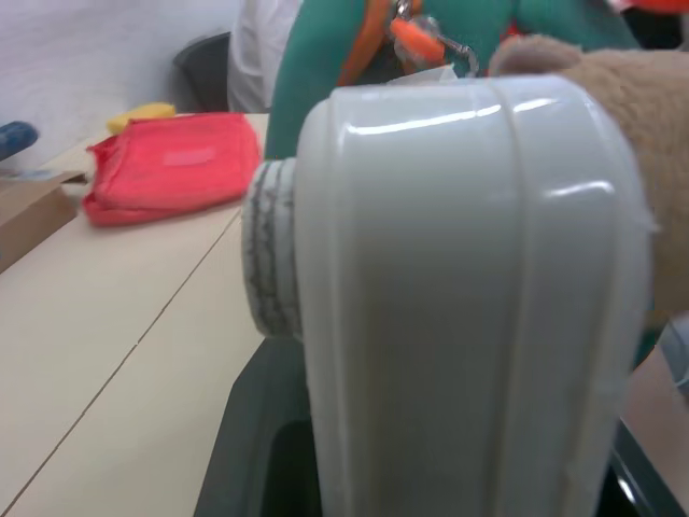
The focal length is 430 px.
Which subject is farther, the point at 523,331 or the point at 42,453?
the point at 42,453

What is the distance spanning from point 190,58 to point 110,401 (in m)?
0.764

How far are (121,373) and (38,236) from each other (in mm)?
259

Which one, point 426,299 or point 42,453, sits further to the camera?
point 42,453

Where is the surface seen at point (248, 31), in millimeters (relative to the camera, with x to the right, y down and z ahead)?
(-211, -502, 922)

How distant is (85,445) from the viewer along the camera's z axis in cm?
29.3

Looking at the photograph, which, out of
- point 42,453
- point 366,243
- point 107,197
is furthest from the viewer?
point 107,197

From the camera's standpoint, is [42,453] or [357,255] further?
[42,453]

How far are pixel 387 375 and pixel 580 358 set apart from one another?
2.4cm

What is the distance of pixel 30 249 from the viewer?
481 millimetres

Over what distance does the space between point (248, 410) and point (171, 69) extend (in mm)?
935

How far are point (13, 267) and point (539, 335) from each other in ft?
1.907

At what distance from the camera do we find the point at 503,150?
5.2cm

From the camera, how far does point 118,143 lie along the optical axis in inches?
22.32

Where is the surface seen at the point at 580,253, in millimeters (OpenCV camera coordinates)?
(27, -1, 49)

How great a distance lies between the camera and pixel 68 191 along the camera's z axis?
1.770 ft

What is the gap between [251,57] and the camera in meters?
0.945

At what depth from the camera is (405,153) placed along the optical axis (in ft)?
0.168

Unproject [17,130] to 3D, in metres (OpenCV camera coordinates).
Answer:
(-0.409, -0.162, 0.524)

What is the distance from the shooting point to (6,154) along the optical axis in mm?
524

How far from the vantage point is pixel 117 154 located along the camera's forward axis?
1.830 feet

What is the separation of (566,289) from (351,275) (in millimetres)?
26

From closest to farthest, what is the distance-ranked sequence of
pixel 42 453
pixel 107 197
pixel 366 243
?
pixel 366 243
pixel 42 453
pixel 107 197
